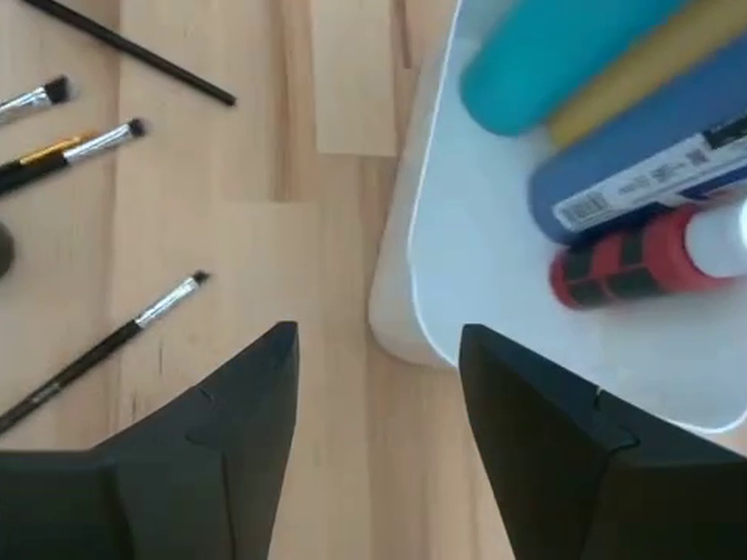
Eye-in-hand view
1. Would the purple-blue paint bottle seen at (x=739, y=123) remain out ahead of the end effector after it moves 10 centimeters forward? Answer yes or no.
No.
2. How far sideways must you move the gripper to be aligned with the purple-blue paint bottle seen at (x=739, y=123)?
It's 11.7 centimeters to the right.
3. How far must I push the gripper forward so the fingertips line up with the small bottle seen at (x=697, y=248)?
About 8.3 centimeters, forward only.
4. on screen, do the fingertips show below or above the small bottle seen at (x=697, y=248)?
The fingertips appear below the small bottle seen at (x=697, y=248) in the picture.
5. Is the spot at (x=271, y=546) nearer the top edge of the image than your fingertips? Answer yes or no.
No.
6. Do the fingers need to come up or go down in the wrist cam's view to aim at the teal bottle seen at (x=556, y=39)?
Up.
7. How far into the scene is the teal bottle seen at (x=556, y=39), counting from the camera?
Maybe 20.5 centimeters.
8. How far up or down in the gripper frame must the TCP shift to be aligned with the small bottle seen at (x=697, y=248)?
It's 0.2 centimeters up.
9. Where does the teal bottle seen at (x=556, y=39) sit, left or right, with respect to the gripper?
Easy: right.
